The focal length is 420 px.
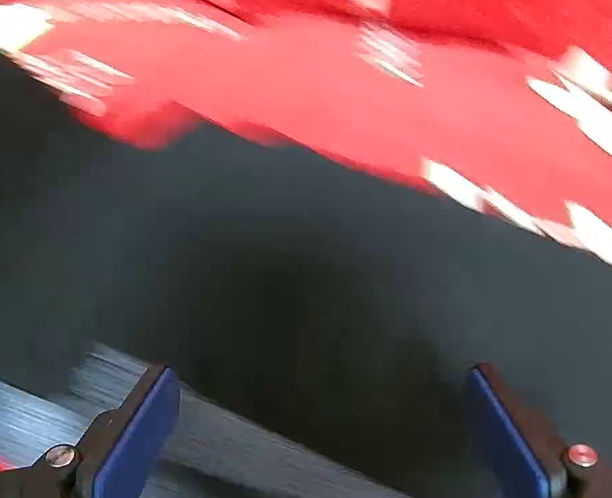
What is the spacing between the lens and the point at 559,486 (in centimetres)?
6.1

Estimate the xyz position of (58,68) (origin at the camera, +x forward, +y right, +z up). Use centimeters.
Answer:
(35.0, -25.6, 18.6)

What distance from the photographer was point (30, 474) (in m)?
0.063

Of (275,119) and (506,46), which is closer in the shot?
(275,119)

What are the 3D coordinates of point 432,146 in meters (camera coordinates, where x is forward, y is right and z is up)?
(0.283, 0.089, 0.073)

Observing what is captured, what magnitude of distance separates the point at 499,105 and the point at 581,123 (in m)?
0.099

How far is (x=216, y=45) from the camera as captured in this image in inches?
16.65

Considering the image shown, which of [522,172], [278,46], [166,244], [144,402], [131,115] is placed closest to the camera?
[144,402]

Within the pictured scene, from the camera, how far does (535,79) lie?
0.363 meters

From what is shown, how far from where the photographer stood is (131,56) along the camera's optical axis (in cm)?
37.5

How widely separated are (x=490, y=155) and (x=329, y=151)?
0.396 feet

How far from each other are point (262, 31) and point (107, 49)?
0.170 m

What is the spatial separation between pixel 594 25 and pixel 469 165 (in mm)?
234

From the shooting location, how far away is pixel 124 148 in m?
0.242

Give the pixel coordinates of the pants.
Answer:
[262, 272]

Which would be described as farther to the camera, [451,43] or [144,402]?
[451,43]

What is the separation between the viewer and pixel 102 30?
39.4cm

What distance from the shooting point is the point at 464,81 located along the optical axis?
35.1 cm
